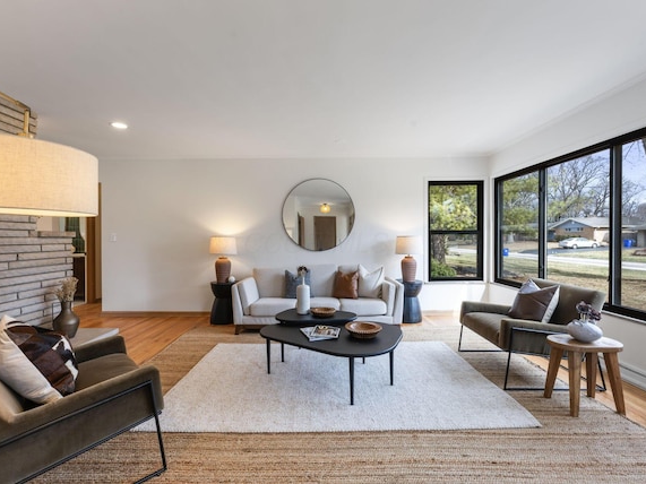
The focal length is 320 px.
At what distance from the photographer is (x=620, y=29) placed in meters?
2.01

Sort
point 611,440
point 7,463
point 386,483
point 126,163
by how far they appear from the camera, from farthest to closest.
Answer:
point 126,163 → point 611,440 → point 386,483 → point 7,463

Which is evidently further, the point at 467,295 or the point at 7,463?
the point at 467,295

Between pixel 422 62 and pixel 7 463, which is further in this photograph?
pixel 422 62

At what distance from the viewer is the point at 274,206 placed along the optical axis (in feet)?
15.9

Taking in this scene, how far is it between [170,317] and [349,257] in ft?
9.19

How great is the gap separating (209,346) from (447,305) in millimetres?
3463

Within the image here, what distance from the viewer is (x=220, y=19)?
185 cm

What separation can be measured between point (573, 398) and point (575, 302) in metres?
0.88

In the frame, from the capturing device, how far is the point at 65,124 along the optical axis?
11.2ft

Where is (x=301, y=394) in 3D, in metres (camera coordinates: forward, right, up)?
(2.44, -0.16, -1.14)

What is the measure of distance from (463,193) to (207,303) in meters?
4.24

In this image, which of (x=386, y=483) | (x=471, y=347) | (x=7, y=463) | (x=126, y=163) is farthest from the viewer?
(x=126, y=163)

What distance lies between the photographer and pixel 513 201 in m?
4.57

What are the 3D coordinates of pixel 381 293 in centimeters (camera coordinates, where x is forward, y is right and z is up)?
(421, 75, -66)

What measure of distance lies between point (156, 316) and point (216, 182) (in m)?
2.19

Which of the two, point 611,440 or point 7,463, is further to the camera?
point 611,440

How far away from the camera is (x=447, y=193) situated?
199 inches

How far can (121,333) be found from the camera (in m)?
4.00

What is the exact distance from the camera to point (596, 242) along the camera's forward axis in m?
3.19

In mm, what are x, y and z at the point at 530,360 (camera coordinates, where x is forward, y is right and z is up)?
(3198, 2003, -1145)

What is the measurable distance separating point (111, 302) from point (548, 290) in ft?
18.1

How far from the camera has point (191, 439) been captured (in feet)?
6.26
